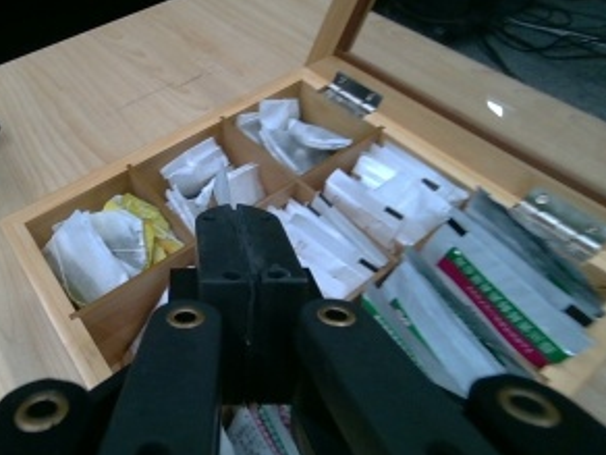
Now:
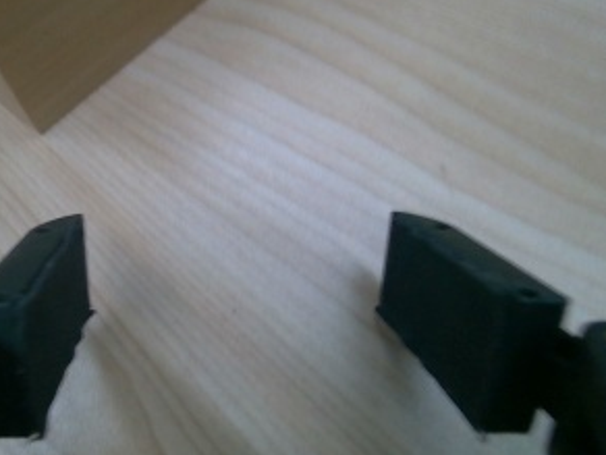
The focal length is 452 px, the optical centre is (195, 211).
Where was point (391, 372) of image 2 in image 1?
out of view
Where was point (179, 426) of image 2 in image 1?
out of view
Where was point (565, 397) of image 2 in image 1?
on the gripper
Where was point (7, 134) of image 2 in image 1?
out of view
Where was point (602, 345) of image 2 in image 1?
on the gripper
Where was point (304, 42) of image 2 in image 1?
out of view
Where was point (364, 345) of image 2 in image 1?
out of view
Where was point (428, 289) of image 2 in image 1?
on the gripper
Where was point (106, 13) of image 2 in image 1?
out of view
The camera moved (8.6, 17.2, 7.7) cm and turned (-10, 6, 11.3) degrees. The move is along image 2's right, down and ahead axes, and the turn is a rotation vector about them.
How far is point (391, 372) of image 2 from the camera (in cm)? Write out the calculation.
Match in image 1: out of view, so can't triangulate
Depth ≈ 9.7 cm
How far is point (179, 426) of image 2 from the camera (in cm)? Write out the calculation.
Match in image 1: out of view, so can't triangulate
Depth ≈ 9.5 cm
